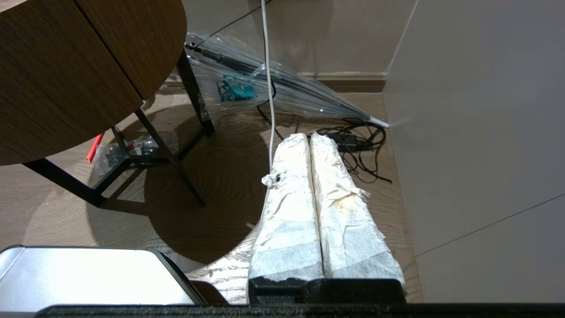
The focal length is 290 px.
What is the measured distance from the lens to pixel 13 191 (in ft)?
2.587

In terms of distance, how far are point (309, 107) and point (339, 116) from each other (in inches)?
3.67

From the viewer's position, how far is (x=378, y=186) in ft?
2.449

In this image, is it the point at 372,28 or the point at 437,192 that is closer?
the point at 437,192

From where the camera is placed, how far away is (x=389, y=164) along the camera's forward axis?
77.1 cm

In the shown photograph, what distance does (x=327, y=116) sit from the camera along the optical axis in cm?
85.1

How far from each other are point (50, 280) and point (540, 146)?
694 millimetres

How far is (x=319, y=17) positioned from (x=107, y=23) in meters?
0.539

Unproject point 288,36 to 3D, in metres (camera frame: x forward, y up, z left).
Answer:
(0.750, 0.334, -0.020)

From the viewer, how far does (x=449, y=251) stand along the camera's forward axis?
1.626ft

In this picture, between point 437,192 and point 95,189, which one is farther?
point 95,189

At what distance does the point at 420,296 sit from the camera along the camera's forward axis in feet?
2.018

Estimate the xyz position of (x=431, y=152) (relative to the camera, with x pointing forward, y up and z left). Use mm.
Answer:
(551, 20, -295)

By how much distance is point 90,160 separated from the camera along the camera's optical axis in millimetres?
833

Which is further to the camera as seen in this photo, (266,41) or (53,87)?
(266,41)

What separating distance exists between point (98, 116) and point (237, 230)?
1.493 ft

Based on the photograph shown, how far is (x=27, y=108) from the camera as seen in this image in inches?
11.19

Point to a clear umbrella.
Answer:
(283, 88)
